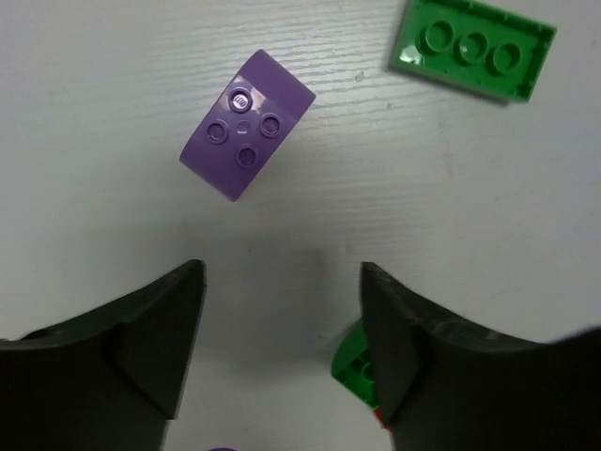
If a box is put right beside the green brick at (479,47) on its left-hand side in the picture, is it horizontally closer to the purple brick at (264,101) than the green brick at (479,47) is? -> Yes.
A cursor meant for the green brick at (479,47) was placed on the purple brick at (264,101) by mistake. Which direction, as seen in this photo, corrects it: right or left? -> Right.
